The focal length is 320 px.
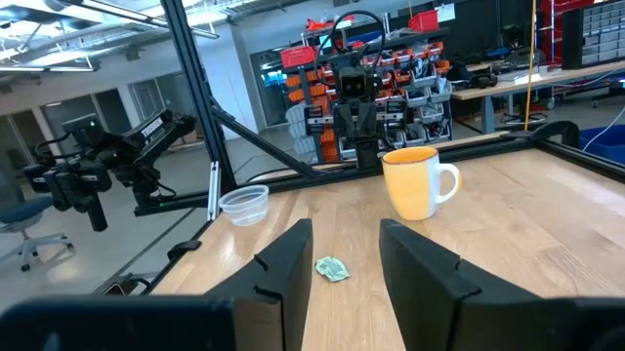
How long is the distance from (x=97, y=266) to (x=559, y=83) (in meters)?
3.936

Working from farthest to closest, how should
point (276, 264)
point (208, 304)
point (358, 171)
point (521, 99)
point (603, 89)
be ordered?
point (603, 89)
point (521, 99)
point (358, 171)
point (276, 264)
point (208, 304)

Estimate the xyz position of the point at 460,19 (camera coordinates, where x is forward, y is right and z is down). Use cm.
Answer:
(348.9, 162.8, -177.8)

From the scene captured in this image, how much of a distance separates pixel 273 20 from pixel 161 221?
3.753 metres

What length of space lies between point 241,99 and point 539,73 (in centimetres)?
441.9

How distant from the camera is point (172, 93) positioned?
213.77 inches

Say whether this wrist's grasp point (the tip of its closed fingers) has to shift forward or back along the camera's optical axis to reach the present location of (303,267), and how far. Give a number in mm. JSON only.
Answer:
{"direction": "back", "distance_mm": 31}

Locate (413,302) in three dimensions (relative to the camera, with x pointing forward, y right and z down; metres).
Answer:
(0.078, 0.025, 0.031)

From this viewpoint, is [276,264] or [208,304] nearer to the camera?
[208,304]

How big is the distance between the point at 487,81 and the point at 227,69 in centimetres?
433.8

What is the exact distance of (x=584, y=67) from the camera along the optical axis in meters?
2.191

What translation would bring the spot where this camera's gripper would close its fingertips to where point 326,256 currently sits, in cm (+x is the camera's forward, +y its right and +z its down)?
(35.2, 0.7, 9.7)

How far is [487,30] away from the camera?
3.532m

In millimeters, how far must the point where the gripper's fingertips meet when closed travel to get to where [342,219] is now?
461

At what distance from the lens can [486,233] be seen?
428mm

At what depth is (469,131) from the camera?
353.4cm

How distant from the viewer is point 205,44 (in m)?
5.315

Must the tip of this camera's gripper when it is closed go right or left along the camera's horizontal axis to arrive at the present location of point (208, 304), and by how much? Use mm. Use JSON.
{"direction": "left", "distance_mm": 22}

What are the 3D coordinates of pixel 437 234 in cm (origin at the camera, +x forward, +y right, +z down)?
(45.3, 17.6, 8.2)

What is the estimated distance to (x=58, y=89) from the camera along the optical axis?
5.067 m

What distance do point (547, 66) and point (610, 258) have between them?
2.686 metres

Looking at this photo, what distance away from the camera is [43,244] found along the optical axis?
11.156ft

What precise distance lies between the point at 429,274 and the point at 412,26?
2680mm

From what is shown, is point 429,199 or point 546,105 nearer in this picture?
point 429,199

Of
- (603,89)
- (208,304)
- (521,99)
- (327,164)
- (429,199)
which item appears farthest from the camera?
(603,89)

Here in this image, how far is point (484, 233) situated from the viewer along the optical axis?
0.429m

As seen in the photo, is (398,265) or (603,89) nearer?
(398,265)
